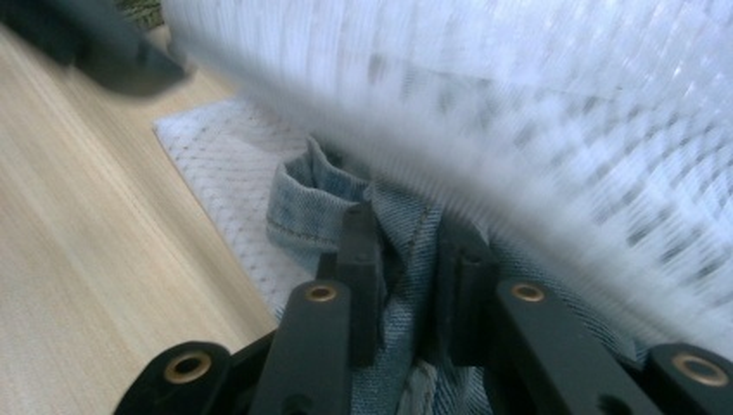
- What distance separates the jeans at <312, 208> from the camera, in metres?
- 0.131 metres
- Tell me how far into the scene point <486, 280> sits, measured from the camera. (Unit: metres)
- 0.076 metres
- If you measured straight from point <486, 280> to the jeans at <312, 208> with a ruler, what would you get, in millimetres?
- 71 millimetres
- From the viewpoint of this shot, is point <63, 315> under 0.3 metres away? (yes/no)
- yes
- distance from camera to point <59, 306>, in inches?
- 5.6 inches
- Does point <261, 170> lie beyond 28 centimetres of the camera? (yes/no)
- no
